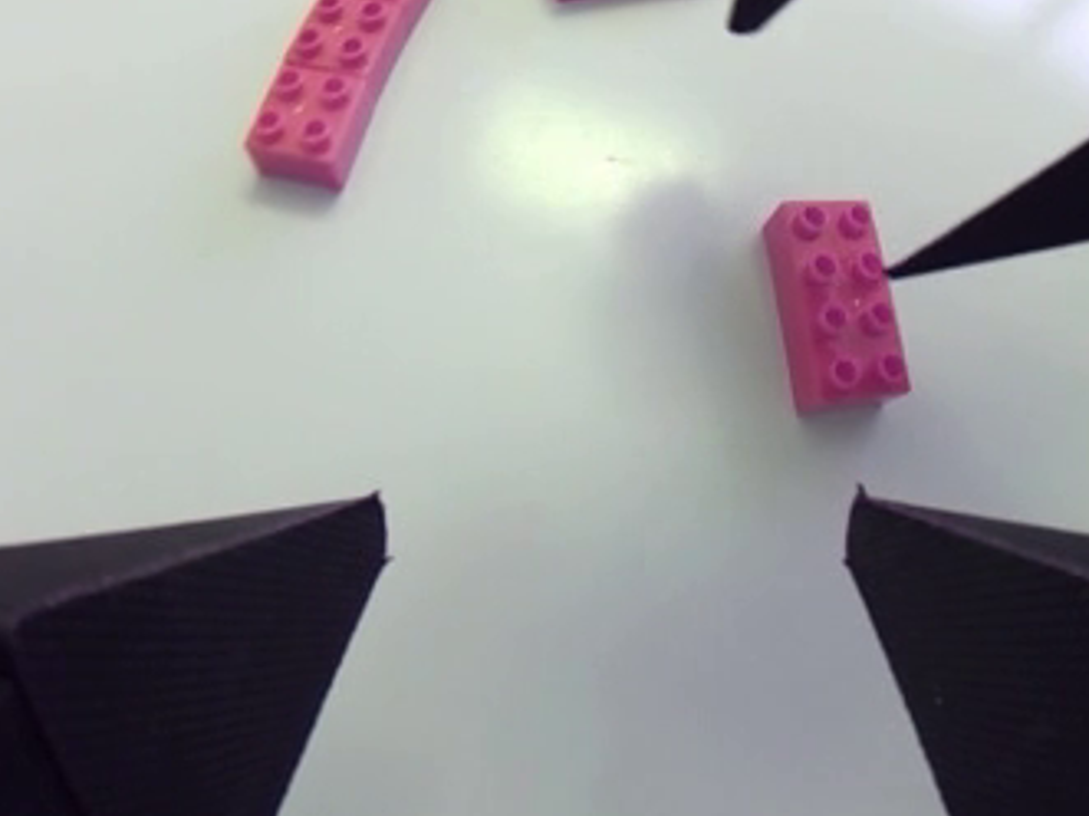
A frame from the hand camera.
Q1. If the arm on the image's left takes whichever of the two is further left, which does it take, the long red brick seen at (343, 57) or the red four-by-two brick seen at (834, 304)?
A1. the long red brick

Q2. If the long red brick seen at (343, 57) slid steadily leftward across the picture while the red four-by-two brick seen at (834, 304) stayed put, would their side-to-side gap shrink at first?
A2. no

Q3. In top-left-origin pixel coordinates, is the y of the red four-by-two brick seen at (834, 304) minus the y of the long red brick seen at (343, 57) negative or positive?
A3. positive

